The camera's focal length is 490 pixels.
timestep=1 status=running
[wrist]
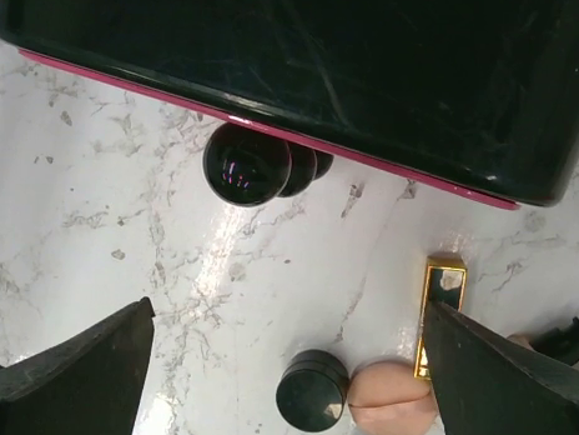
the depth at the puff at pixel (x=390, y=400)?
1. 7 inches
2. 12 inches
2

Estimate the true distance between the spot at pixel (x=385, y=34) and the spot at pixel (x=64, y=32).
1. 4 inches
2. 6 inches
1

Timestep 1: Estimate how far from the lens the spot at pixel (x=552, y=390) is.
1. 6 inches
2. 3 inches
2

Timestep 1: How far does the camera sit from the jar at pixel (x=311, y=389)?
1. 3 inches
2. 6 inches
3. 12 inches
3

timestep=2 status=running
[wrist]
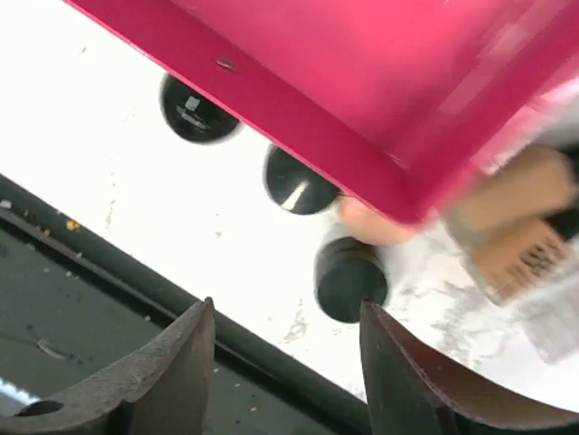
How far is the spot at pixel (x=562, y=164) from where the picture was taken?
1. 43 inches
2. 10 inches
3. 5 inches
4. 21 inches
2

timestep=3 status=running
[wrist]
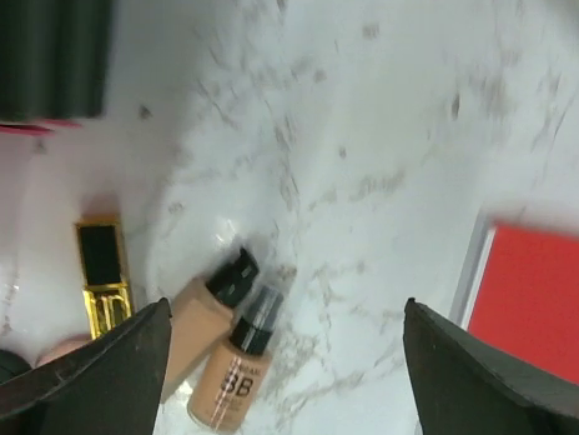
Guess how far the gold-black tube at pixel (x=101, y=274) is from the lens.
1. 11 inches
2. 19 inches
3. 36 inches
1

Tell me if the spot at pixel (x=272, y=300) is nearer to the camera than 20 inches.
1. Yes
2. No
1

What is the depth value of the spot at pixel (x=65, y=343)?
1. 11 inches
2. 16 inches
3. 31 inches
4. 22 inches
1

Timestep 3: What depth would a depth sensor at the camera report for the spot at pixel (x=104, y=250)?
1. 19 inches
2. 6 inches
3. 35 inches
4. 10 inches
4

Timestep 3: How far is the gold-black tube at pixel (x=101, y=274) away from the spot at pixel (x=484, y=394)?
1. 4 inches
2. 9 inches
2

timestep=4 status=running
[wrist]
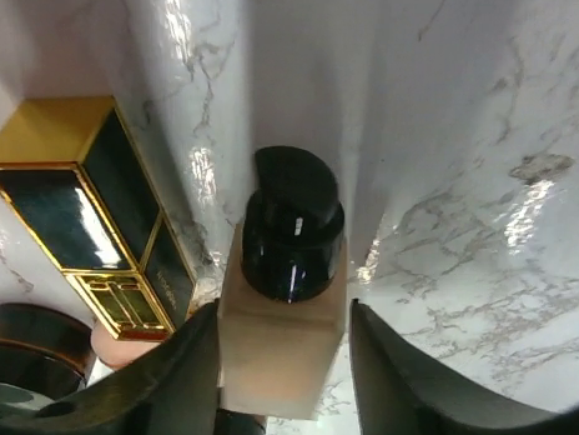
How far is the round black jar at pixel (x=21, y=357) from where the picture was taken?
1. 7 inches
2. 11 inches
1

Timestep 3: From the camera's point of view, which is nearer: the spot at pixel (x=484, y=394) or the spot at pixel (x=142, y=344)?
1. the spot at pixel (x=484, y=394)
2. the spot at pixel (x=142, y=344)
1

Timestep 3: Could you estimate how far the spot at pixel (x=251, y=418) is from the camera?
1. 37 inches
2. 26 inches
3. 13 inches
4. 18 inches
3

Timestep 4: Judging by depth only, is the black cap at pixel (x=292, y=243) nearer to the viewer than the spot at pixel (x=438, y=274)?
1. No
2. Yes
2

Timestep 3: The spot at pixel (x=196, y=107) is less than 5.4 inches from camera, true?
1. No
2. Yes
1

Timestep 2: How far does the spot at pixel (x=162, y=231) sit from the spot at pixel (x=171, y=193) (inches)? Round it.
1 inch.

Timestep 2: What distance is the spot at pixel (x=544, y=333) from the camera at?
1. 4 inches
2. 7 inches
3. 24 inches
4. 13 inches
4

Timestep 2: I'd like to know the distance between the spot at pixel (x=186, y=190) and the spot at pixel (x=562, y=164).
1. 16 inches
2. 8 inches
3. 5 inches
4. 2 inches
2

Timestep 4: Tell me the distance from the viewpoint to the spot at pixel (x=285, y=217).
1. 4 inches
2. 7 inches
1

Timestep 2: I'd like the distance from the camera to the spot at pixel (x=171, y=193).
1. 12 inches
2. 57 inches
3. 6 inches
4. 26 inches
1

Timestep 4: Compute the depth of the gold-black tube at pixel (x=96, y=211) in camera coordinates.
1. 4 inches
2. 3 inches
1

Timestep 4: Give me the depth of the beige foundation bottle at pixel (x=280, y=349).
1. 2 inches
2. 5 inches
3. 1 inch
2

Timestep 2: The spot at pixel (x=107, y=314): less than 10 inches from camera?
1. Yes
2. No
2

